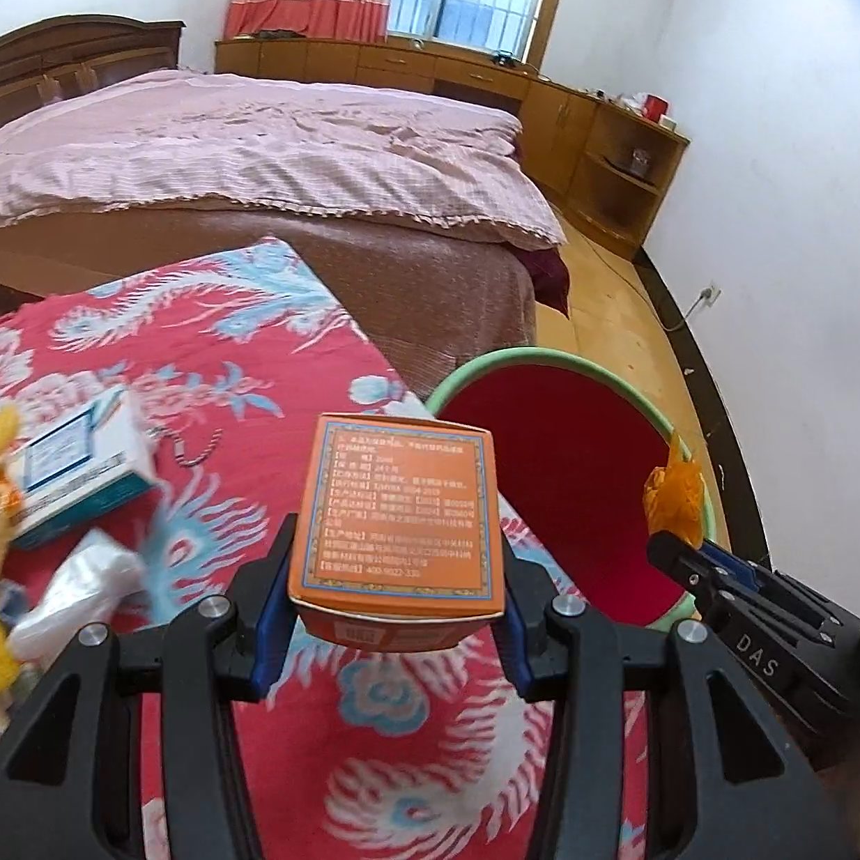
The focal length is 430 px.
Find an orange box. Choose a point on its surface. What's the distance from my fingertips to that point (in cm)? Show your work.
Where the fingertips would meet: pixel (395, 527), depth ≈ 13.1 cm
Orange box: pixel (398, 512), depth ≈ 8.8 cm
Forward = object depth - fingertip depth = 8.8 - 13.1 = -4.3 cm
Right of the fingertips ≈ 0.1 cm
Down from the fingertips ≈ -1.5 cm
Distance = √(forward² + right² + down²) = √((-4.3)² + 0.1² + (-1.5)²) = 4.6 cm
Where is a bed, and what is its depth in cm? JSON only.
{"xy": [234, 164], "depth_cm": 65.9}
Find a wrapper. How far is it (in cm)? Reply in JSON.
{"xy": [673, 498], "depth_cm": 16.6}
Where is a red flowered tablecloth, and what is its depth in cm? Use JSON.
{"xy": [234, 401], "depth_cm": 23.3}
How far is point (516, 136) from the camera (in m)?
1.59
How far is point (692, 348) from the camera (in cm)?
133.7
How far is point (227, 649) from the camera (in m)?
0.07
